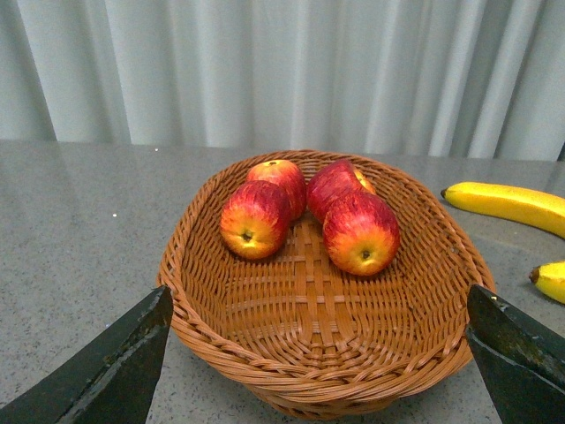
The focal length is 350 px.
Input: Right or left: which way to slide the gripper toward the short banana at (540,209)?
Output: right
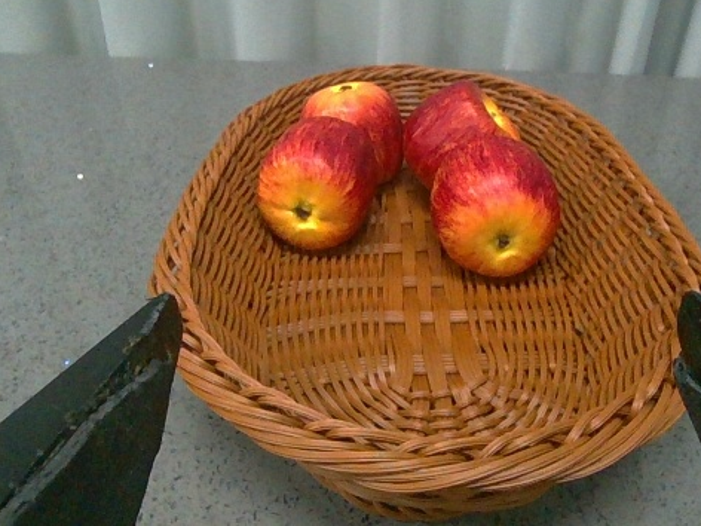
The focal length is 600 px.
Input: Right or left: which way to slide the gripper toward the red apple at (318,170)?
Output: left
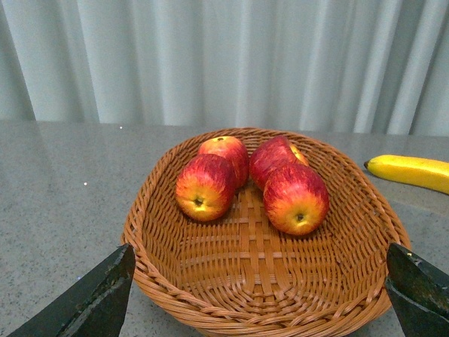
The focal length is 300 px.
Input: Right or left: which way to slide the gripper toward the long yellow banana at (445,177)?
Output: right
